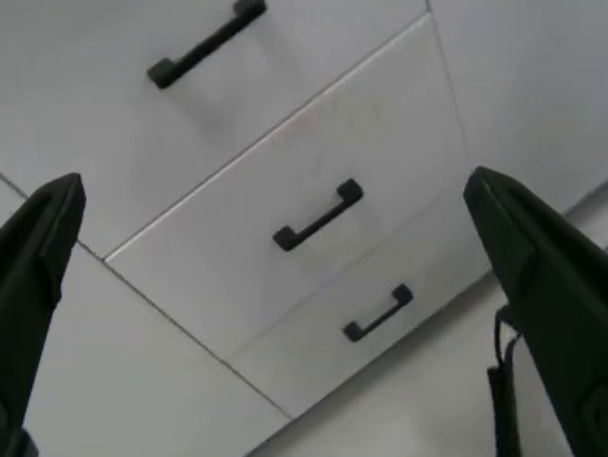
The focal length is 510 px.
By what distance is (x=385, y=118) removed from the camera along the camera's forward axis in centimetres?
50.3

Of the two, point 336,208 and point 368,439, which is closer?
point 336,208

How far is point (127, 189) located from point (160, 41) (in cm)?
12.5

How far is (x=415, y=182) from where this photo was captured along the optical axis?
0.57 m

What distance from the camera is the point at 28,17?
313 mm

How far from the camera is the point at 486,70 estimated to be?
0.54 meters

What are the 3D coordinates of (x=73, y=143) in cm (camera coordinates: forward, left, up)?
(37.2, 17.8, 6.6)

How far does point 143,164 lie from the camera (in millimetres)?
409

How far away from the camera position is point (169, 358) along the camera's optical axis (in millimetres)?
541

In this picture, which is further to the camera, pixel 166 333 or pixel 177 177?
pixel 166 333

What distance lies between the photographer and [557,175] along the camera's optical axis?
0.70m

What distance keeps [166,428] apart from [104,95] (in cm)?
41.7

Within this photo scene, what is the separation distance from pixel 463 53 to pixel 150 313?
400mm

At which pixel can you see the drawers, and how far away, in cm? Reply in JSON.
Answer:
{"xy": [313, 166], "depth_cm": 49.3}

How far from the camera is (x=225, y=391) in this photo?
2.013 ft

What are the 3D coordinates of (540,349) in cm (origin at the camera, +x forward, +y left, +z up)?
(10.9, -4.7, -2.4)

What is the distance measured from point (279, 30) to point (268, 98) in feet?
0.18

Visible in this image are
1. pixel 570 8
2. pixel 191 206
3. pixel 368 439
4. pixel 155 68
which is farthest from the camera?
pixel 368 439
